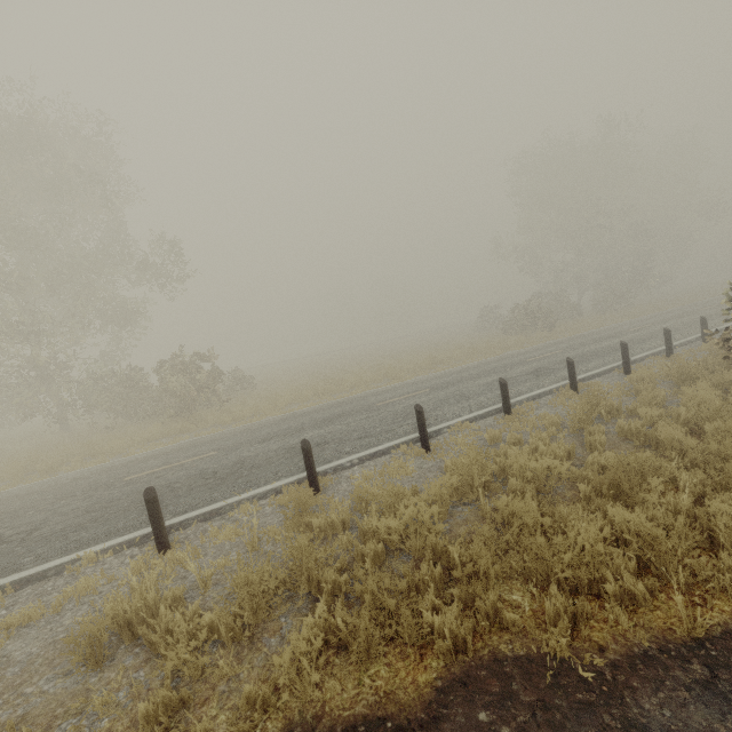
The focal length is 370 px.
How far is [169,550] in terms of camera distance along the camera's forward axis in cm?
572

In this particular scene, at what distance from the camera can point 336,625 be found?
11.9 feet

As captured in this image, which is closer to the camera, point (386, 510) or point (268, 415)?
point (386, 510)

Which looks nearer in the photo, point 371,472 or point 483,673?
point 483,673

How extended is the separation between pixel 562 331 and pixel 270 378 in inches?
905

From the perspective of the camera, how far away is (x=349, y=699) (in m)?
3.13

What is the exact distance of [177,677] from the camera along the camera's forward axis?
3490mm

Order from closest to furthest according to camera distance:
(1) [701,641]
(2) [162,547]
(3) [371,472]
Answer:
1. (1) [701,641]
2. (2) [162,547]
3. (3) [371,472]

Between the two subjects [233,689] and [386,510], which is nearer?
[233,689]

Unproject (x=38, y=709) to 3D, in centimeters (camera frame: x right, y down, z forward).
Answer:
(-304, 318, 339)

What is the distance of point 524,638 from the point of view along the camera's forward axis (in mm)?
3389

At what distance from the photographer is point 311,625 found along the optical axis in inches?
143

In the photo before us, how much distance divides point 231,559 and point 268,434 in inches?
242

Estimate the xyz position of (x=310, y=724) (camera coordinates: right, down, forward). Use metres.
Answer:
(-0.45, 2.93, 2.99)

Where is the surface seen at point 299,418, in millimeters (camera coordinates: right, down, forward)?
(-2349, 1827, 12852)

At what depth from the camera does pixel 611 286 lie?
33438 millimetres

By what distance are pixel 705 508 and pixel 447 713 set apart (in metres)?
3.84

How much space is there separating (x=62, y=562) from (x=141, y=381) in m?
15.1

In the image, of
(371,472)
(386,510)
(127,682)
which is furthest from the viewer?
(371,472)

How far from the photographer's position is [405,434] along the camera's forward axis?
8992 mm

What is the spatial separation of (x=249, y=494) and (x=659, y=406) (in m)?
8.65
